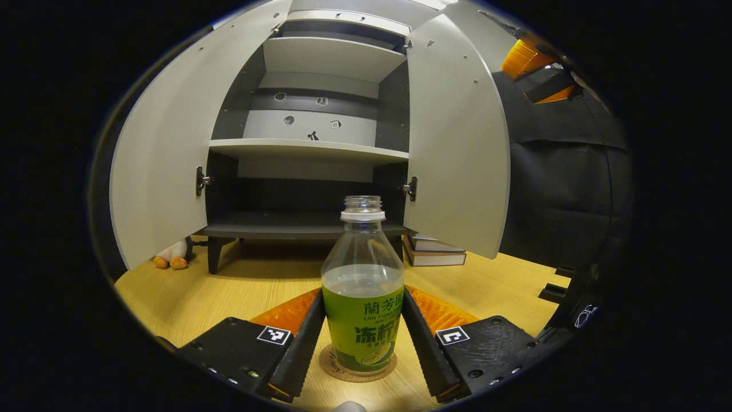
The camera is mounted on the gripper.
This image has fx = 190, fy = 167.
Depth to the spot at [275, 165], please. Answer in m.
Estimated at 0.50 metres.

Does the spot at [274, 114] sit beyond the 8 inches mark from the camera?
yes

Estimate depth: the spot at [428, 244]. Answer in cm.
I'd estimate 48 centimetres.

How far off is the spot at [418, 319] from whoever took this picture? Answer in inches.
3 inches or so.

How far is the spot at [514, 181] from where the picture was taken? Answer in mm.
I'd say 902 millimetres.

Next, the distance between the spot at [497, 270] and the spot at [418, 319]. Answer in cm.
Roughly 49 centimetres in a straight line.

